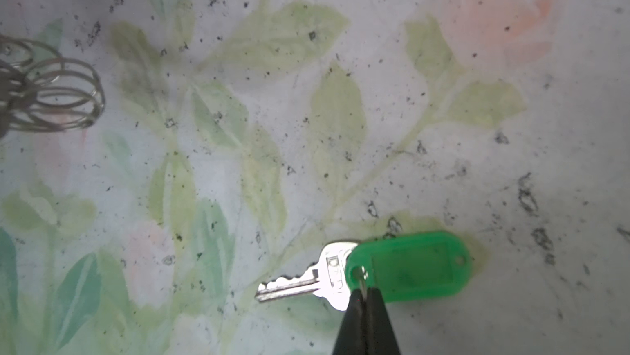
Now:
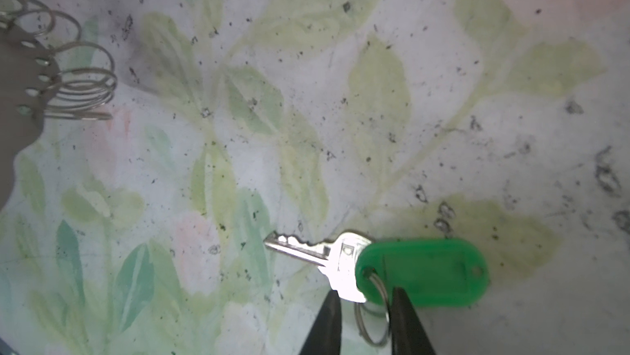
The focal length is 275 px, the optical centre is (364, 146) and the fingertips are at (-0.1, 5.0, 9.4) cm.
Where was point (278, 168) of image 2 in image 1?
[239, 181]
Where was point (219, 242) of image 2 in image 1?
[174, 252]
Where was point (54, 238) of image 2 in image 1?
out of view
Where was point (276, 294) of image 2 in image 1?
[230, 306]
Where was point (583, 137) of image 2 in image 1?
[508, 164]
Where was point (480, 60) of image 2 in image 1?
[427, 93]
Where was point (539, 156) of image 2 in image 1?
[473, 178]
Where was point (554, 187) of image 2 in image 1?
[485, 206]
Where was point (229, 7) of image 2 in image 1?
[201, 24]
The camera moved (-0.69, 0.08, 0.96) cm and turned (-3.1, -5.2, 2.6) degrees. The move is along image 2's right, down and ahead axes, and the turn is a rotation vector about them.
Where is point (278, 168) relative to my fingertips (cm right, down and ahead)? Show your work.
Same point in image 1: (239, 181)
Lens distortion: small
Without the rotation = (239, 181) rotated by (3.1, 5.2, -2.6) degrees = (270, 170)
Parallax in x = 270 - 278 = -8 px, too small to triangulate
Depth: about 12.0 cm
Right of the camera = (x - centre x) * depth / focal length = (278 - 364) * 12.0 / 275 = -3.8 cm
Down from the camera = (y - centre y) * depth / focal length = (168 - 146) * 12.0 / 275 = 1.0 cm
From the fingertips = (right, down, depth) - fingertips = (-3.8, 1.0, 12.0) - (-0.1, 5.0, 9.4) = (-3.7, -4.0, 2.6) cm
Would the fingertips close on that exact spot? no
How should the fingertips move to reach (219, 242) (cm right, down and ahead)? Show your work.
Same point in image 1: (174, 252)
Lens distortion: small
Without the rotation = (174, 252) rotated by (3.1, 5.2, -2.6) degrees = (216, 237)
Parallax in y = 237 - 242 = -5 px, too small to triangulate
Depth: about 13.1 cm
Right of the camera: about -6.9 cm
Down from the camera: about 4.2 cm
From the fingertips = (right, down, depth) - fingertips = (-6.9, 4.2, 13.1) - (-0.1, 5.0, 9.4) = (-6.8, -0.8, 3.7) cm
Would the fingertips close on that exact spot? no
